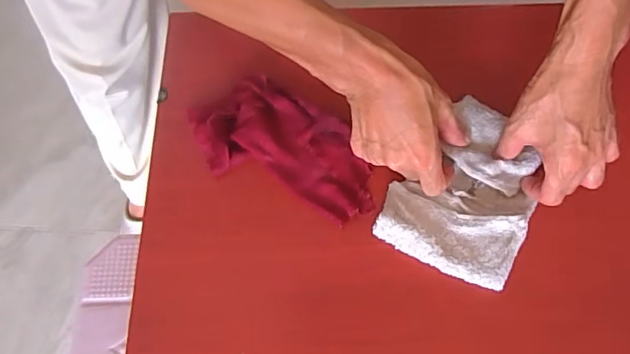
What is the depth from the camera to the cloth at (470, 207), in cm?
50.6
